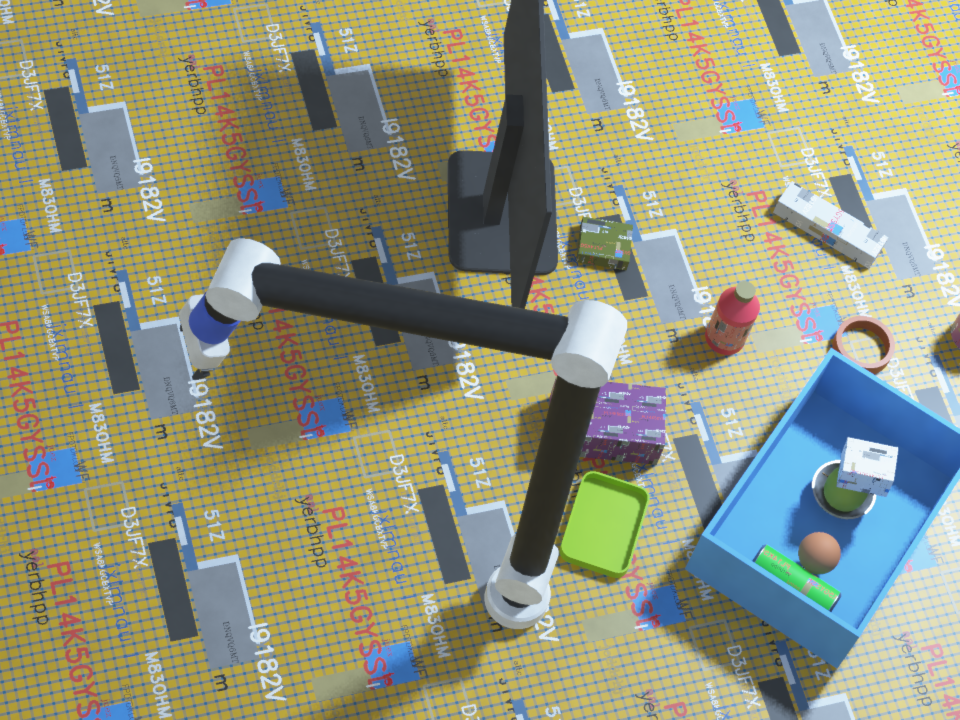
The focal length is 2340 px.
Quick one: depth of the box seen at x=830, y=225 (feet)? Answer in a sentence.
In camera coordinates, the box seen at x=830, y=225 has a depth of 12.1ft.
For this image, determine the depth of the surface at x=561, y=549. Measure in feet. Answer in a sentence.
The image puts the surface at x=561, y=549 at a depth of 11.1ft.
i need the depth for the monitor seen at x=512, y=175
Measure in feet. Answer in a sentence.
The estimated depth of the monitor seen at x=512, y=175 from the camera is 11.5ft.
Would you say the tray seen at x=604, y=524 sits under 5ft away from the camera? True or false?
false
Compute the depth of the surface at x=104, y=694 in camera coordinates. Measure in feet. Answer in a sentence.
The scene depth at the surface at x=104, y=694 is 10.5ft.
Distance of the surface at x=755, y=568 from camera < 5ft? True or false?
false
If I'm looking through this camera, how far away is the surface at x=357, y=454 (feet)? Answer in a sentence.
As far as I can tell, the surface at x=357, y=454 is 11.2ft from the camera.
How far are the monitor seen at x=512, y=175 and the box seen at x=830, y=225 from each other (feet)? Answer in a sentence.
The 3D distance between the monitor seen at x=512, y=175 and the box seen at x=830, y=225 comes to 1.7ft.
